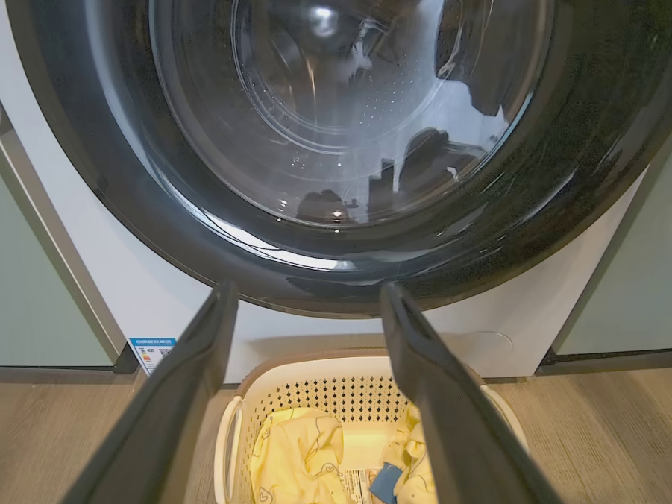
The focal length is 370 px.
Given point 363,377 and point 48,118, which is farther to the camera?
point 363,377

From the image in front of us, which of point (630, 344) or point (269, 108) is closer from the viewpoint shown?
point (269, 108)

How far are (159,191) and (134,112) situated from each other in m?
0.069

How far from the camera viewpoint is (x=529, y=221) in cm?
33.3

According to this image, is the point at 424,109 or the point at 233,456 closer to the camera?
the point at 424,109

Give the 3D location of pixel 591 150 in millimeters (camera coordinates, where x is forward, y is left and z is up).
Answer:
(293, -200, 80)

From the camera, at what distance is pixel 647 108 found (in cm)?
26.5

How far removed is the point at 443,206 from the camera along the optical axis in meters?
0.347

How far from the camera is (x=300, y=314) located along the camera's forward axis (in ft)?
1.333

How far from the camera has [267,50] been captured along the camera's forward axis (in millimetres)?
288

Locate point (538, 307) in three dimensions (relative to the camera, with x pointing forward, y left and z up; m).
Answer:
(0.467, -0.248, -0.069)

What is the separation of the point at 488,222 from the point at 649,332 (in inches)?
14.29

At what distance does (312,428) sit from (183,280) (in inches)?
9.24

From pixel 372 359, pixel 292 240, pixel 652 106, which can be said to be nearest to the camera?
pixel 652 106

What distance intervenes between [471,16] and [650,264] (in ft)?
1.167

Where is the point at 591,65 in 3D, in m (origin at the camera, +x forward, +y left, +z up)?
(0.266, -0.184, 0.135)

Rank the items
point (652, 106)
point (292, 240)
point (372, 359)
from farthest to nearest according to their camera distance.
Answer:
point (372, 359), point (292, 240), point (652, 106)

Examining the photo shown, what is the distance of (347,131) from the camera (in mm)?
329

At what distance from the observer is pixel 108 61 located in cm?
26.0

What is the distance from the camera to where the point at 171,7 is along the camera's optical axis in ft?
0.845

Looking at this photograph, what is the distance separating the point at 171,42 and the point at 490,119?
0.872 ft

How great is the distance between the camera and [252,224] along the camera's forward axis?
1.155 ft

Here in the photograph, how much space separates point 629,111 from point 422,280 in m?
0.211
